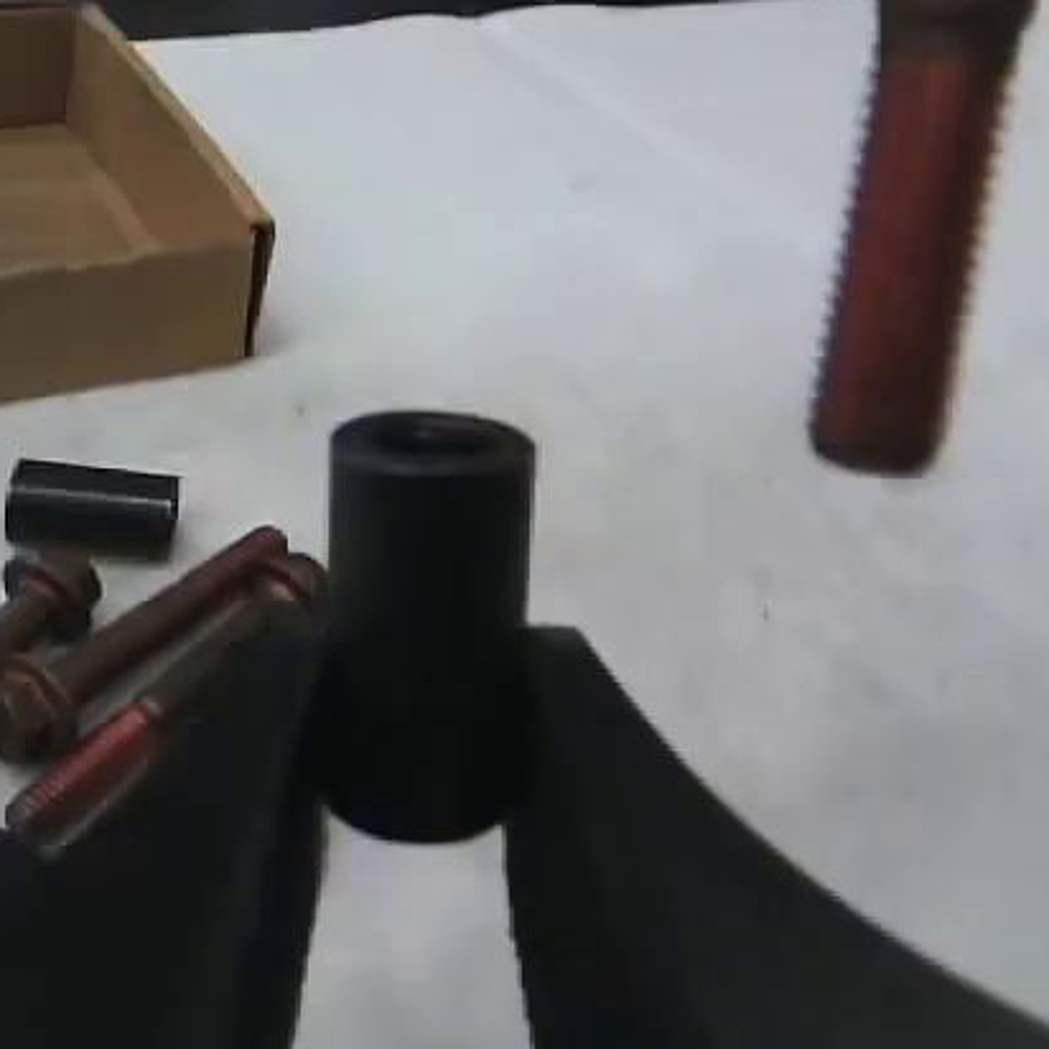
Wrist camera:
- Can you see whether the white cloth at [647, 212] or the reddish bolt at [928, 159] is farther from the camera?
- The white cloth.
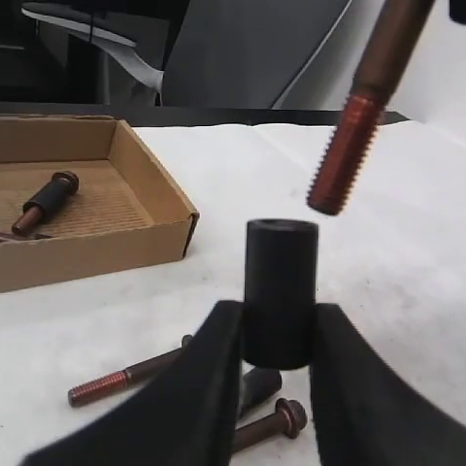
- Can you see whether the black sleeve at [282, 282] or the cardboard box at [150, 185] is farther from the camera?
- The cardboard box.
